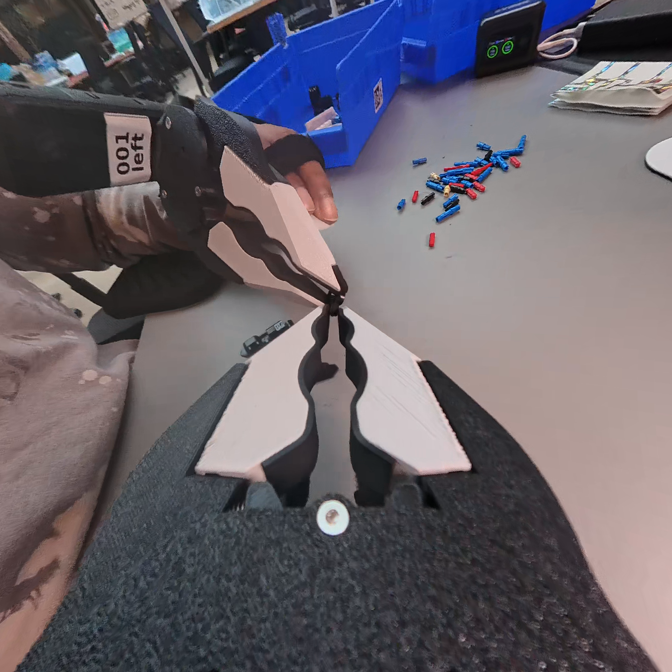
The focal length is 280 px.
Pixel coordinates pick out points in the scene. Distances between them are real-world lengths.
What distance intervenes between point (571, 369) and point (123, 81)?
5.505 metres

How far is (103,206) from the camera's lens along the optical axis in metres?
0.313

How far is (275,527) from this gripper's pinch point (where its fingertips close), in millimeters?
114

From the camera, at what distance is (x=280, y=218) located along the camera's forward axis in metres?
0.145

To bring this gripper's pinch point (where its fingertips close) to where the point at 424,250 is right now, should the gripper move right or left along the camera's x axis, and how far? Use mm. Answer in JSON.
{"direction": "right", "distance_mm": 79}

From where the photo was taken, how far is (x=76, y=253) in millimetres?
328

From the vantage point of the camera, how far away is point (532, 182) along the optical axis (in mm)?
259

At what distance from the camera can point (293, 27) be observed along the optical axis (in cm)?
276.7

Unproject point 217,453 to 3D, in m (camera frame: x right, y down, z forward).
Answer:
(-0.028, 0.028, 0.067)

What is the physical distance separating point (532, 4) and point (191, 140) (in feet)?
1.564

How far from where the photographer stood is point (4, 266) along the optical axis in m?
0.240

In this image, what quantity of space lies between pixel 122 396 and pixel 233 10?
3019 millimetres

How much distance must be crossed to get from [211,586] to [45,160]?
19.7 centimetres

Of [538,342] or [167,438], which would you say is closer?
[167,438]

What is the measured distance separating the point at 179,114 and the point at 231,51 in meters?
3.724

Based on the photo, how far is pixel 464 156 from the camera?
12.40 inches

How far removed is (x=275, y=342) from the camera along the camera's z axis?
105mm

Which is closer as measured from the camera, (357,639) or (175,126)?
(357,639)

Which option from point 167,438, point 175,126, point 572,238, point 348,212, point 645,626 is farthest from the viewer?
point 348,212

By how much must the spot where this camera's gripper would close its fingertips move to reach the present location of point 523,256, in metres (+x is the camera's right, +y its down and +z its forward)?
(0.144, -0.047, 0.065)

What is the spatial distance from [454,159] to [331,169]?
0.164 m

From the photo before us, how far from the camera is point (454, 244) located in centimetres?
24.5

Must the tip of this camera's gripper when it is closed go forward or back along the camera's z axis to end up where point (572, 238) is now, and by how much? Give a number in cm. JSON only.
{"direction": "forward", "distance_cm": 6.0}

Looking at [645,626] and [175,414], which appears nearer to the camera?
[645,626]

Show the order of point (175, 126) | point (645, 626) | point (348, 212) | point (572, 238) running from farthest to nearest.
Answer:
point (348, 212) > point (572, 238) > point (175, 126) > point (645, 626)

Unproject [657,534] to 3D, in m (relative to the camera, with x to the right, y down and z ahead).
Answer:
(0.134, 0.083, 0.118)

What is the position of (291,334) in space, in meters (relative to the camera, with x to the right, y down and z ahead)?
(-0.018, -0.001, 0.110)
